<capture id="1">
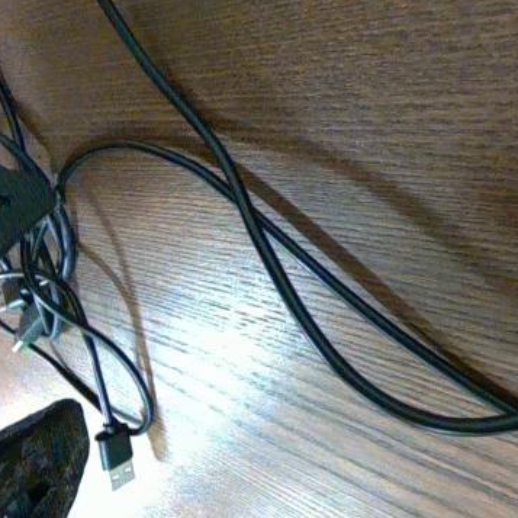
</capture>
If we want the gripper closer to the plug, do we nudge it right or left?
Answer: Left.
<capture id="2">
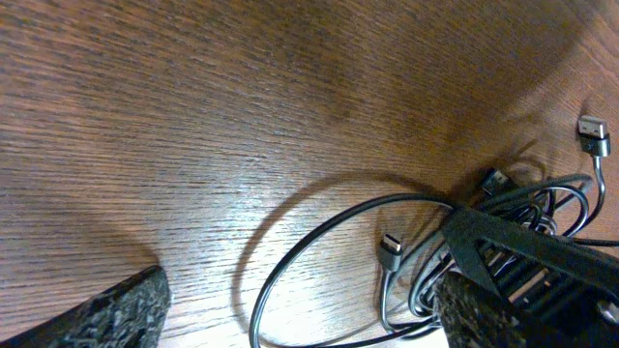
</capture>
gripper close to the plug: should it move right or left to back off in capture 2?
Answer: Left.
